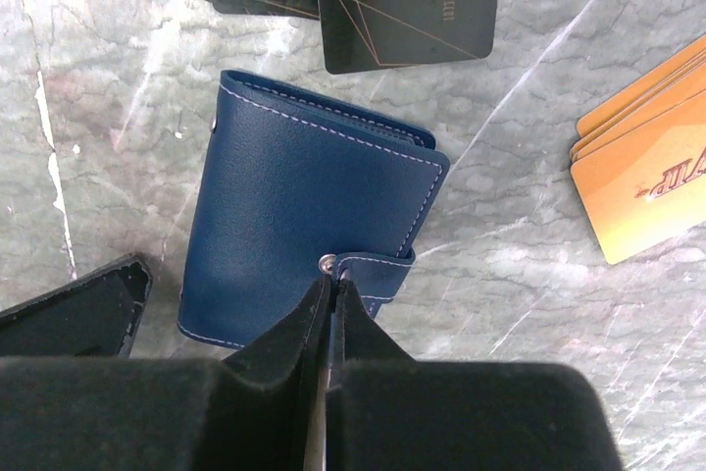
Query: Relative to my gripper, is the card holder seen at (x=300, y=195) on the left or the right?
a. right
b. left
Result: b
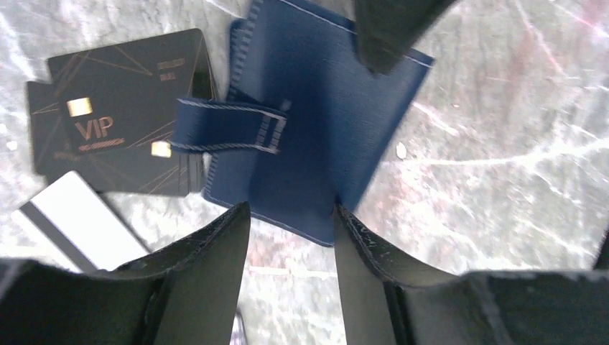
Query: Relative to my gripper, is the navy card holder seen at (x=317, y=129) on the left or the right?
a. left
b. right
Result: b
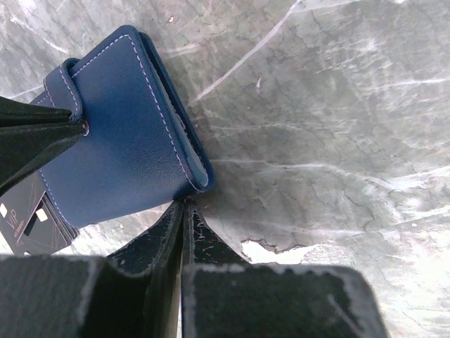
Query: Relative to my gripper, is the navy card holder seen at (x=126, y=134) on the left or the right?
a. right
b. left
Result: b
